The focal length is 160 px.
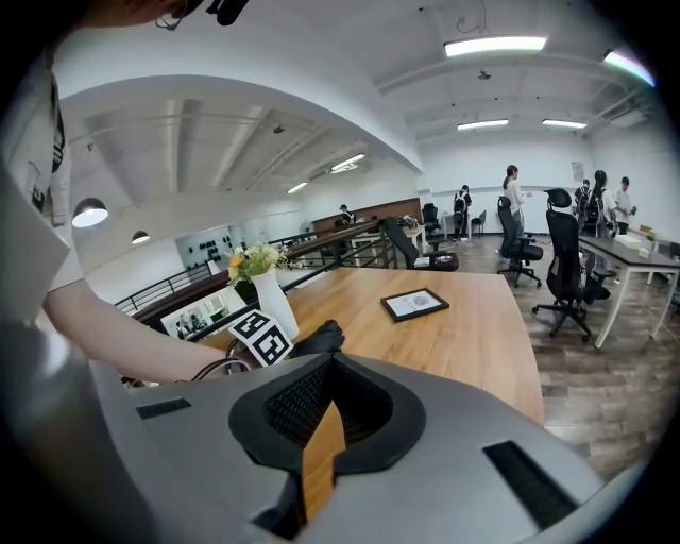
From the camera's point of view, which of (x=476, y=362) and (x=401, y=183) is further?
(x=401, y=183)

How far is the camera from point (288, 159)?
4.30m

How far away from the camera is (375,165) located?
5185 millimetres

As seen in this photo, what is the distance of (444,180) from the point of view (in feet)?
13.57

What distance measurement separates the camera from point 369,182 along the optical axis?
18.389 ft

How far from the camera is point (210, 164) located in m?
3.25

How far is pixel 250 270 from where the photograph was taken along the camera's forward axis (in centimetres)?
43.7

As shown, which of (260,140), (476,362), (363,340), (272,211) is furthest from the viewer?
(272,211)

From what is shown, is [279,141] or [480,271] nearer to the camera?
[480,271]

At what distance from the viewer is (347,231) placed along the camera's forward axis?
1.49m

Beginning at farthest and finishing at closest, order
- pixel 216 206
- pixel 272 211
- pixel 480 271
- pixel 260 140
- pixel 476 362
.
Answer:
pixel 272 211
pixel 216 206
pixel 260 140
pixel 480 271
pixel 476 362

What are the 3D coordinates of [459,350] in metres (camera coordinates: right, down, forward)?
(0.298, 0.195, 0.322)

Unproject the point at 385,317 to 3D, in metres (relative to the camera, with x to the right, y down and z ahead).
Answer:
(0.157, 0.157, 0.533)

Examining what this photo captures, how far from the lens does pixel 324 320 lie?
59.5 centimetres

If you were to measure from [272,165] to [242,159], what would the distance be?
3.010 ft

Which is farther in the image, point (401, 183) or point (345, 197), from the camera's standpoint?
point (345, 197)

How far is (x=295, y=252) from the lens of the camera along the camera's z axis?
105.0 centimetres

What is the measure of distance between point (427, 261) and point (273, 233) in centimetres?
608.4

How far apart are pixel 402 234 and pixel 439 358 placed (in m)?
1.91

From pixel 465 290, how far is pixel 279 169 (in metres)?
6.14

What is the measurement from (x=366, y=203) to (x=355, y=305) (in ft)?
20.28

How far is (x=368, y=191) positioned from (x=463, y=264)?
448.3 cm

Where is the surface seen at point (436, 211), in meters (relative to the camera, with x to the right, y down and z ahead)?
(3.095, -1.922, 4.542)
